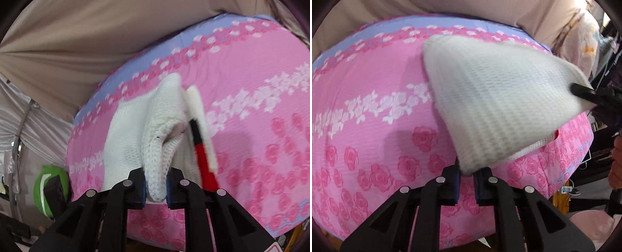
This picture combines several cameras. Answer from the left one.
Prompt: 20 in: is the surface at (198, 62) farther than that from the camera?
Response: Nope.

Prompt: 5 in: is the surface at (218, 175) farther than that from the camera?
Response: Yep.

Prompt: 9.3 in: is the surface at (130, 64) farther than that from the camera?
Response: Yep.

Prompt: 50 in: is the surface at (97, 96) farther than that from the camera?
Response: Nope.

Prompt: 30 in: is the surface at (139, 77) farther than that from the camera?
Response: Nope.

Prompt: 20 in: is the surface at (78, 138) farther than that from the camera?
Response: Yep.

